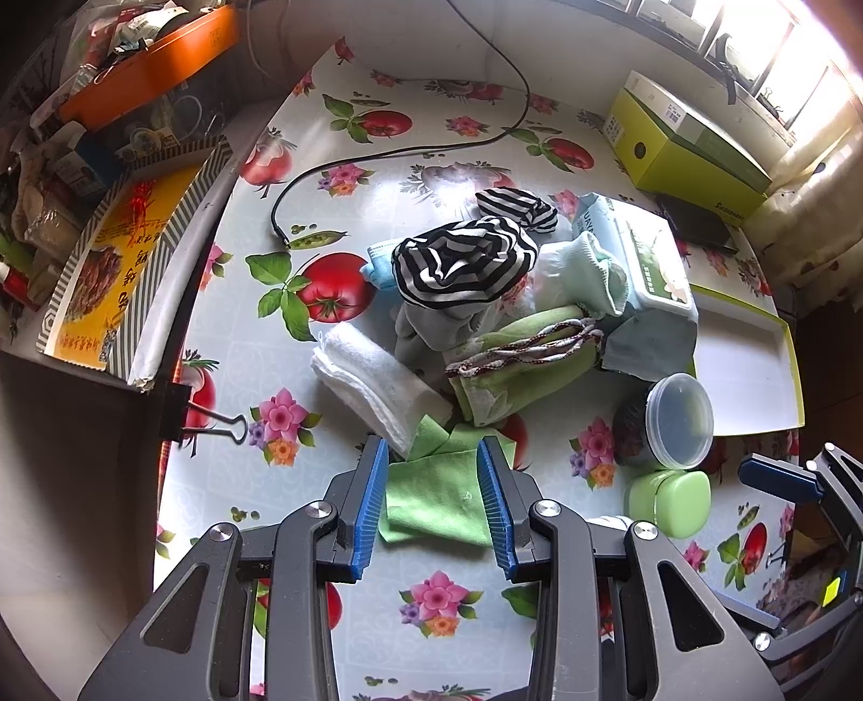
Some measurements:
From the small green cloth at (x=432, y=490), which vertical direction in the image leads to the green box at (x=657, y=164)? Say up or down.
Answer:
Up.
To get to the light green cloth at (x=486, y=398), must the green box at (x=657, y=164) move right or left in the picture?
Answer:
Left.
What camera-frame translation would place the light green cloth at (x=486, y=398) exactly where the white cloth at (x=364, y=376) is (left/right, up/down, forward/back)? In mm, please.
Answer:
80 mm left, 14 mm up, 10 mm forward.
If the green box at (x=657, y=164) were picked up and set down at the small green cloth at (x=432, y=490), which way would it have moved across the image: left or right?
Answer:
Left.
Is the width of the white cloth at (x=364, y=376) larger than 100 mm? (Y/N)
Answer:
N.
